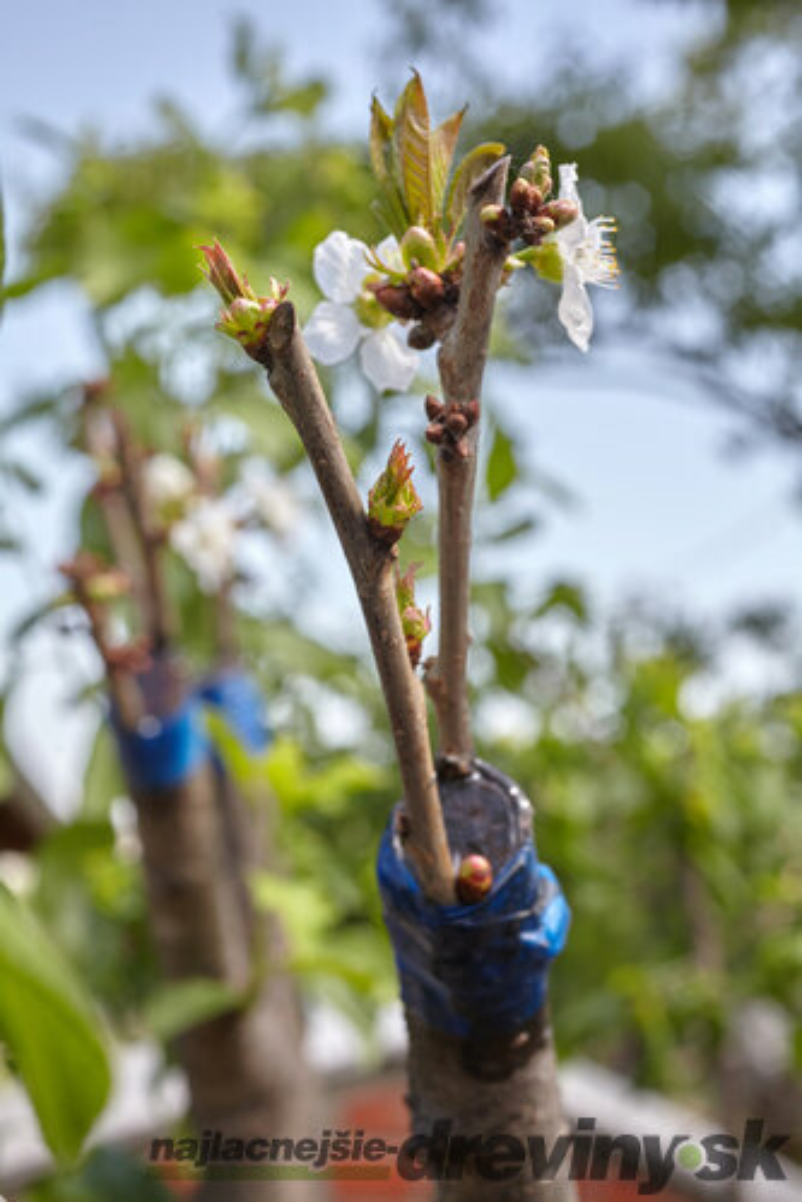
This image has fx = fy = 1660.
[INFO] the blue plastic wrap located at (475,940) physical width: 4.0 cm
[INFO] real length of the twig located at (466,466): 11.9 cm
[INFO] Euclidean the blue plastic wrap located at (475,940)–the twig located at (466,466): 10.2 cm
